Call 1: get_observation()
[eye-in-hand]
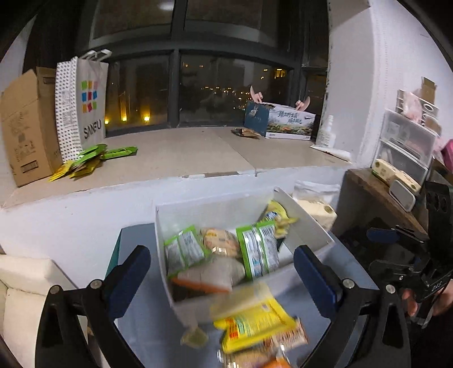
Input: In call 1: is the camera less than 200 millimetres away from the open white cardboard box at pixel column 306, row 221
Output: No
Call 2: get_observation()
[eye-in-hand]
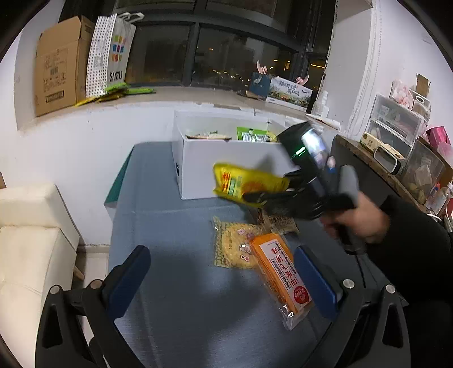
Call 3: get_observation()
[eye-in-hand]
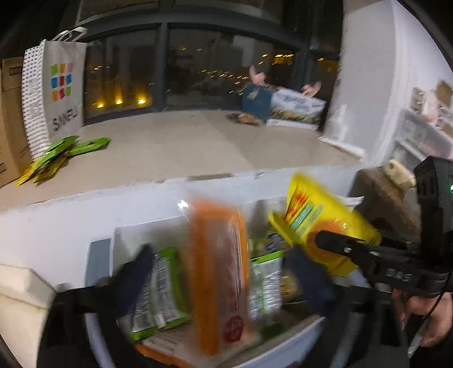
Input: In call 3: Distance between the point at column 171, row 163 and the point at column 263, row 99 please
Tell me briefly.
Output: Straight line: 490 millimetres.
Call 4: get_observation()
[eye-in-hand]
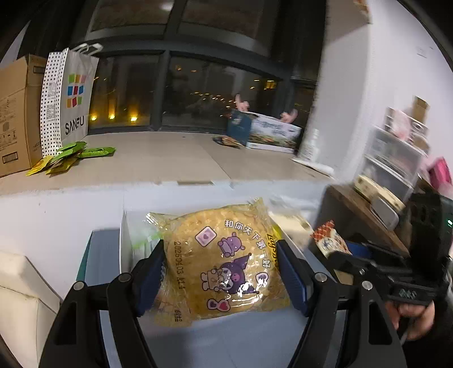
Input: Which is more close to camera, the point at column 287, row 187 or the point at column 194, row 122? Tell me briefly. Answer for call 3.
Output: The closer one is the point at column 287, row 187.
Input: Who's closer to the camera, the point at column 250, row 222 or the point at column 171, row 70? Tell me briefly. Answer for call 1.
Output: That's the point at column 250, row 222.
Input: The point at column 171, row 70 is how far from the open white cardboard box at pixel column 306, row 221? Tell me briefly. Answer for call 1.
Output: Roughly 848 millimetres.
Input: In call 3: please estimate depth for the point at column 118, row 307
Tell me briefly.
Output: Its depth is about 58 millimetres.
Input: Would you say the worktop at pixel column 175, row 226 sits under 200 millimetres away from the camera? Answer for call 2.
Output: No
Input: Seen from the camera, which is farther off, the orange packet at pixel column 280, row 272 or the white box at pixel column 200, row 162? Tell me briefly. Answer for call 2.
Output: The white box, by depth.
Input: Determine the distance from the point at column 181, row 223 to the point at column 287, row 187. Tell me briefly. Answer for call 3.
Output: I'd say 273 millimetres.
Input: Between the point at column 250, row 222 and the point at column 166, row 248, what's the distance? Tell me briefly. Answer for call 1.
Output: 221 millimetres or so.
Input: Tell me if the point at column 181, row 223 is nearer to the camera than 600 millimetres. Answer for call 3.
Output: Yes
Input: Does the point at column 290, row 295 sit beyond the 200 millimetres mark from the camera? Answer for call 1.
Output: Yes
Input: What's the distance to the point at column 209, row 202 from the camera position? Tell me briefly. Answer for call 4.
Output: Looks like 461 millimetres.
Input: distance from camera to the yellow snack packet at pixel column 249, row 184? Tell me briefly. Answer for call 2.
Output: Roughly 289 millimetres.
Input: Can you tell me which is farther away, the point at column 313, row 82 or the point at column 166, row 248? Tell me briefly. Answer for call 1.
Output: The point at column 313, row 82 sits farther back.
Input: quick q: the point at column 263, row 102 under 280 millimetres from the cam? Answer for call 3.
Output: No
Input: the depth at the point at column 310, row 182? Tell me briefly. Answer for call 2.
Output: Roughly 175 millimetres.
